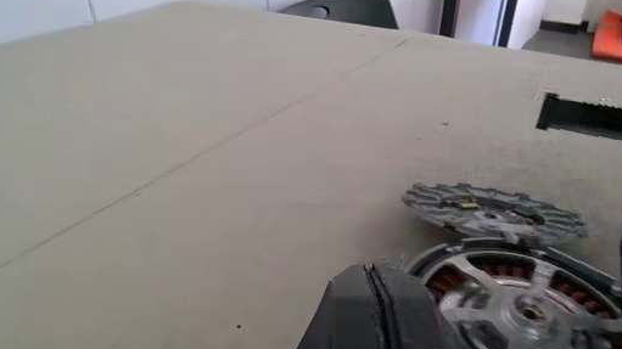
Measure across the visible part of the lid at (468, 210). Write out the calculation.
True size ≈ 9.3 cm
Endpoints: (403, 200), (587, 230)
Size in the image = √((587 − 403)² + (230 − 200)²) = 186 px
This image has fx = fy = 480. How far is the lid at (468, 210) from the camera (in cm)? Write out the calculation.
Depth = focal length × true size ÷ size in the image = 480 × 9.3 ÷ 186 = 24.0 cm
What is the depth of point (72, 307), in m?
0.205
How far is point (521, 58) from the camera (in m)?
0.549
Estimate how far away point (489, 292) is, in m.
0.169
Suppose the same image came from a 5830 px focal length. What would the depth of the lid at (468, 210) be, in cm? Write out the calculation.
Depth = focal length × true size ÷ size in the image = 5830 × 9.3 ÷ 186 = 291.5 cm
